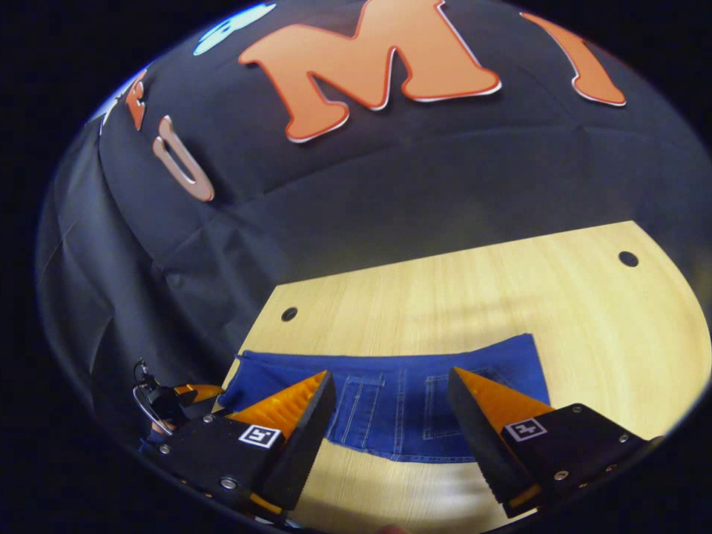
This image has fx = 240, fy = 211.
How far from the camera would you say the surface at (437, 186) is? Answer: 38.3 cm
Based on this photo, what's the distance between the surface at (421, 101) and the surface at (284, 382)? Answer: 61.5 cm
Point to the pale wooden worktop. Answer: (574, 311)
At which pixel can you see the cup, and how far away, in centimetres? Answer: can't see any cup
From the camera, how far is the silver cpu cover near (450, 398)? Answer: not in the image
